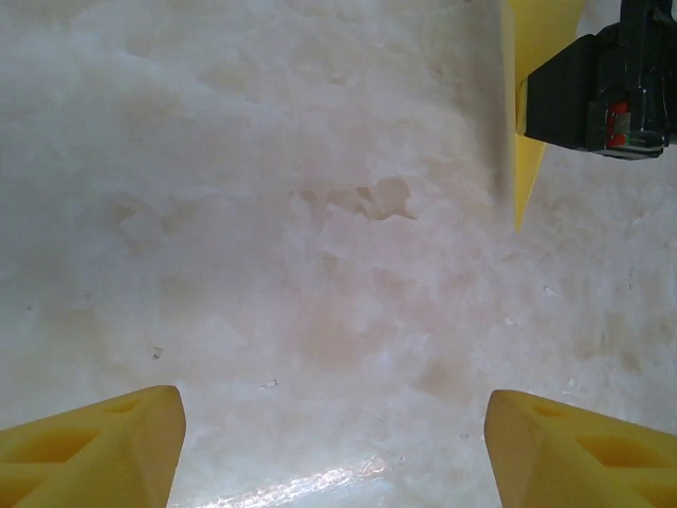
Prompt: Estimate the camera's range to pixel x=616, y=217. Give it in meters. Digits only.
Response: 0.375

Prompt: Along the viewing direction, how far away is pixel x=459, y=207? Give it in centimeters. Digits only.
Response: 28.5

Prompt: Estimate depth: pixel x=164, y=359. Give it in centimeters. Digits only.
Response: 18.9

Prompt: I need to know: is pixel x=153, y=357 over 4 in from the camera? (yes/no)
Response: Yes.

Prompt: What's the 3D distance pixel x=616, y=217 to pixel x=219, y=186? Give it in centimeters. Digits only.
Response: 35.6

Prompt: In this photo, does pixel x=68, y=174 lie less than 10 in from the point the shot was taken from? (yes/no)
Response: Yes.

